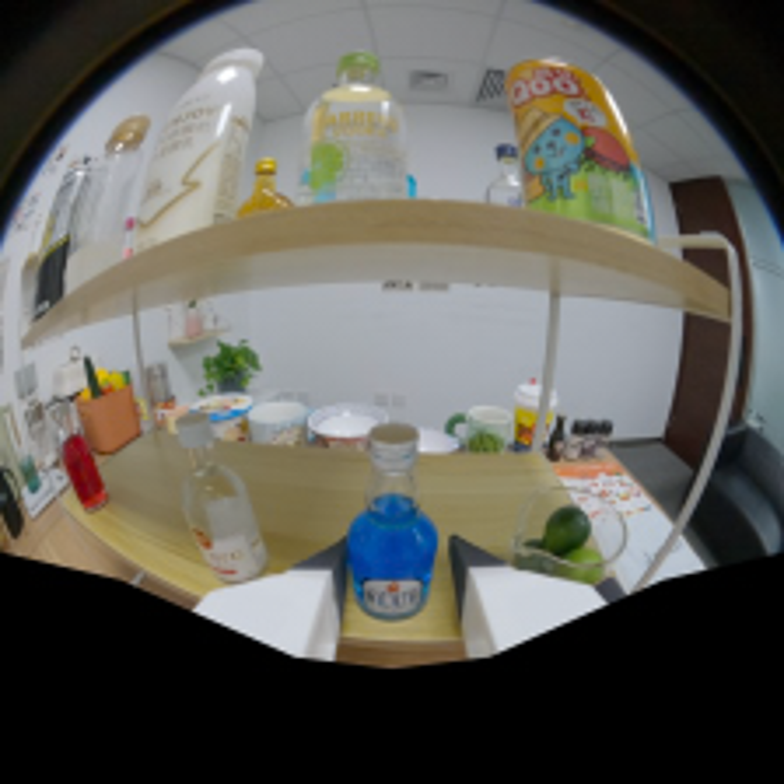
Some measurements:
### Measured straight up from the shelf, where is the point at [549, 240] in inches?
6.5

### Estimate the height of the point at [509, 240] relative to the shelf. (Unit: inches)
6.4

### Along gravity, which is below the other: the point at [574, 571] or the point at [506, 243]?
point at [574, 571]

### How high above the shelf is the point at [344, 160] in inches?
7.6

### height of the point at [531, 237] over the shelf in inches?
6.5

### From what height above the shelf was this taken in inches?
5.9

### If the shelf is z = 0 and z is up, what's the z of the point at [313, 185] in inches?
7.3

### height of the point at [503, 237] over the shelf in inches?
6.4

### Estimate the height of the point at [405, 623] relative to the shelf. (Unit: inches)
0.0

